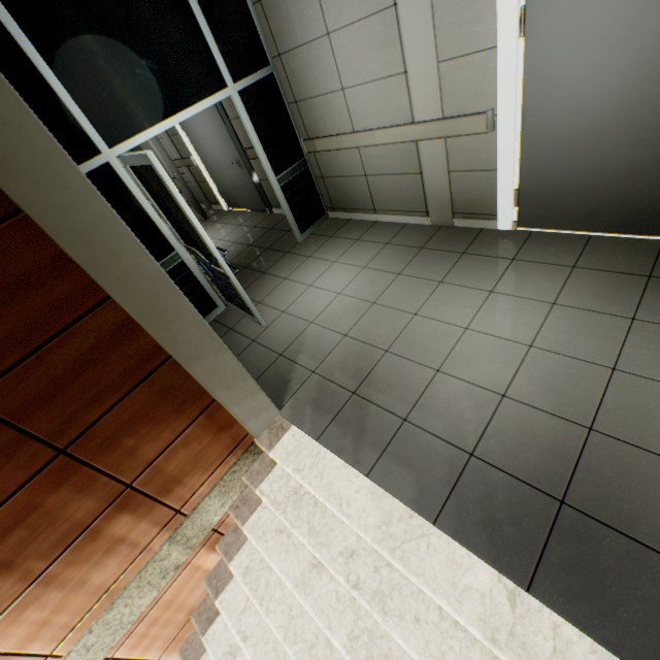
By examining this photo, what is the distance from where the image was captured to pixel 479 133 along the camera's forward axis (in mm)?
3074

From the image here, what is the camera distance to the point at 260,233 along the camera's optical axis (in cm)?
585

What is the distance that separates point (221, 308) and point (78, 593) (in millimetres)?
3038

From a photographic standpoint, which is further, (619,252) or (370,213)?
(370,213)

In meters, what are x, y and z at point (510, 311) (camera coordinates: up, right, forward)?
(0.15, 1.54, 2.81)

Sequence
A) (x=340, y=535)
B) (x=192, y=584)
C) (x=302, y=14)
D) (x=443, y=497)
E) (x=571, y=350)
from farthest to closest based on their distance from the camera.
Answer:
(x=302, y=14), (x=192, y=584), (x=571, y=350), (x=340, y=535), (x=443, y=497)

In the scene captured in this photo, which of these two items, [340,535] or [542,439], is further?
[340,535]

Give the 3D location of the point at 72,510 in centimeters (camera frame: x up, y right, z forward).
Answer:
(-105, -149, 192)

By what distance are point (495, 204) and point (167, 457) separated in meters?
3.82

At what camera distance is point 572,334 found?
2.47m

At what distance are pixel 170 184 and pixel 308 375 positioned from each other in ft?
6.61

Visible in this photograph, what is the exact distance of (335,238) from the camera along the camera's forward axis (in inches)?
188

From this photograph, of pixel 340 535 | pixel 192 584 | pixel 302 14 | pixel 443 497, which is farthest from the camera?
pixel 302 14

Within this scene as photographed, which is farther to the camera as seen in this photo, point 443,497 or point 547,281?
point 547,281

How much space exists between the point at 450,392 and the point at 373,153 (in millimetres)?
3043

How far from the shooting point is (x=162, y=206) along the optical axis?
340 centimetres

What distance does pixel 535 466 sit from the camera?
196 cm

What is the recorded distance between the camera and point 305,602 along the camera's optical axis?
217cm

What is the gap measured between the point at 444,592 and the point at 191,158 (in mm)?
7878

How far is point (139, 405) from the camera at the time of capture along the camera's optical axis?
2.03m

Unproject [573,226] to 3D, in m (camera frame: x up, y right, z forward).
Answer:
(0.99, 2.32, 3.14)

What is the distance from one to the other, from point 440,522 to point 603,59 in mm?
3267

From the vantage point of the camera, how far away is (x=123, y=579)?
2.27m
